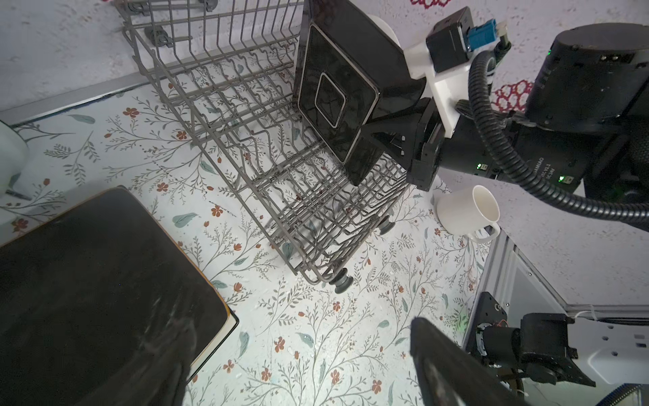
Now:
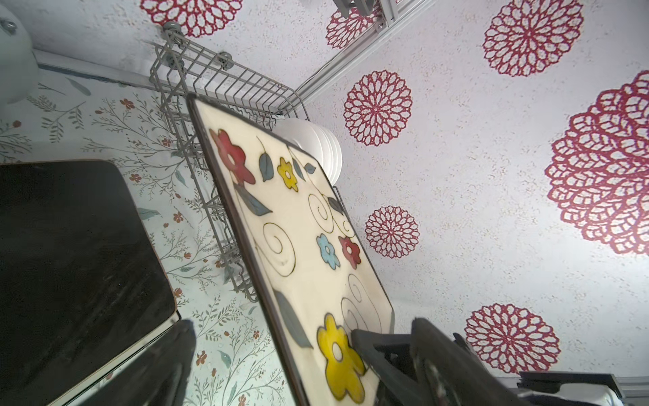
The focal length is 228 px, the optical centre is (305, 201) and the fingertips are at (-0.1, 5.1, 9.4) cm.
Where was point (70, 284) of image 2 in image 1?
[124, 319]
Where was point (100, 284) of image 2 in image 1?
[151, 310]
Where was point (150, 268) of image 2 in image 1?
[192, 280]
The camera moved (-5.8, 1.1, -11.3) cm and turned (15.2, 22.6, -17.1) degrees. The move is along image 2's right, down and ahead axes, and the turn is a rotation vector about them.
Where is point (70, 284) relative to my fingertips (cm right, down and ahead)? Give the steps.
Same point in image 1: (124, 319)
Lens distortion: small
Corrected for the turn = (124, 319) rotated by (-15.2, -22.6, 17.1) degrees = (-301, 401)
Disparity in x = -301 - 70 = -371 px
Pixels from centre = -301 - 305 = -606 px
Depth = (focal length * move right - pixels from centre * move ahead) / disparity = (228 * (-5.8) - (-606) * (-11.3)) / (-371) = (-1322.4 - 6847.8) / (-371) = -8170.2 / (-371) = 22.0 cm
Right of the camera: about -22.8 cm
Down from the camera: about 7.6 cm
Offset = (right, down, depth) - fingertips = (-22.8, 7.6, 22.0) - (-0.1, 5.1, 9.4) = (-22.7, 2.5, 12.6) cm
Would closing now pinch that exact spot? no
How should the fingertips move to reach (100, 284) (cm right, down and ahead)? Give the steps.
Same point in image 1: (151, 310)
Lens distortion: small
Corrected for the turn = (151, 310) rotated by (-15.2, -22.6, 17.1) degrees = (-190, 382)
Disparity in x = -190 - 100 = -290 px
Pixels from centre = -190 - 305 = -495 px
Depth = (focal length * move right - pixels from centre * move ahead) / disparity = (228 * (-5.8) - (-495) * (-11.3)) / (-290) = (-1322.4 - 5593.5) / (-290) = -6915.9 / (-290) = 23.8 cm
Right of the camera: about -21.4 cm
Down from the camera: about 8.2 cm
Offset = (right, down, depth) - fingertips = (-21.4, 8.2, 23.8) - (-0.1, 5.1, 9.4) = (-21.3, 3.1, 14.4) cm
Would closing now pinch that exact spot? no
